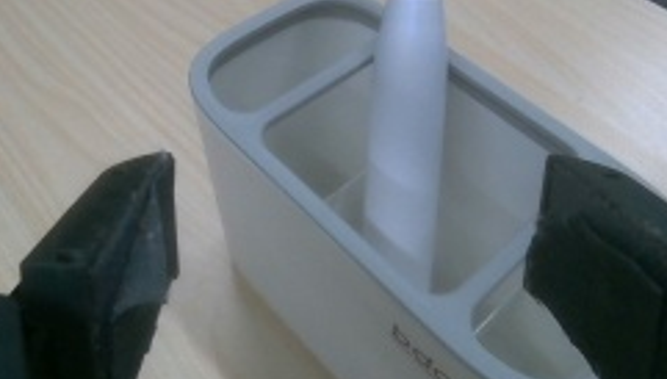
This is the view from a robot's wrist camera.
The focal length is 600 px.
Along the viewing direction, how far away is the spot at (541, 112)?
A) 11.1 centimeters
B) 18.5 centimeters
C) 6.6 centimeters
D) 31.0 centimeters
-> B
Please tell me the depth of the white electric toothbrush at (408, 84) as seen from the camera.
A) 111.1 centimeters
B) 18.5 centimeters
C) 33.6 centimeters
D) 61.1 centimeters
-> B
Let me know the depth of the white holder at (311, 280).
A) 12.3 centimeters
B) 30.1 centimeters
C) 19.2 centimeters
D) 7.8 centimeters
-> C
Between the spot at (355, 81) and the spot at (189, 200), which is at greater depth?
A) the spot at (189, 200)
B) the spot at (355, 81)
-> A
